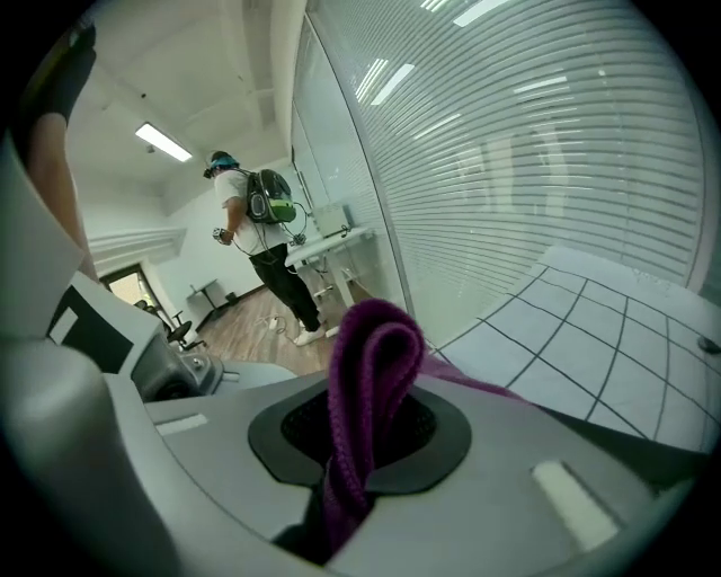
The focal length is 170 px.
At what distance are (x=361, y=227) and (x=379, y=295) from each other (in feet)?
2.071

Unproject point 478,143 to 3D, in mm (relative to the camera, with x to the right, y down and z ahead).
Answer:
(290, -357, 302)

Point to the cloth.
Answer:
[371, 372]

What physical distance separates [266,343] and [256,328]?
54.6cm

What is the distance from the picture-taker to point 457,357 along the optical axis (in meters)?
0.146

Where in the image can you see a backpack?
(272,200)

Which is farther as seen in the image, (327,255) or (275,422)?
(327,255)

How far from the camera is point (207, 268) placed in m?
3.296

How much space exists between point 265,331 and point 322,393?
235.7cm

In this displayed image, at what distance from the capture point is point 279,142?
2705 millimetres

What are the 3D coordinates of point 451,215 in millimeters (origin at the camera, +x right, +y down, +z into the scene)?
(296, -234, 508)

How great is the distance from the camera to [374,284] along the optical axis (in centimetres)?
155.0

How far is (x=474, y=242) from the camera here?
47.0 cm

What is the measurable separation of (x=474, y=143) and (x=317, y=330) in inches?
66.85

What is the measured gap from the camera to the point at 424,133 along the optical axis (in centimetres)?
42.0

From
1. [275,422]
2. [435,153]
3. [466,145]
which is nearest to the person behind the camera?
[275,422]

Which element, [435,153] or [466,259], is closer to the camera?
[435,153]

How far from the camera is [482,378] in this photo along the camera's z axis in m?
0.117

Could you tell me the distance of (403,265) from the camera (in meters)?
0.958
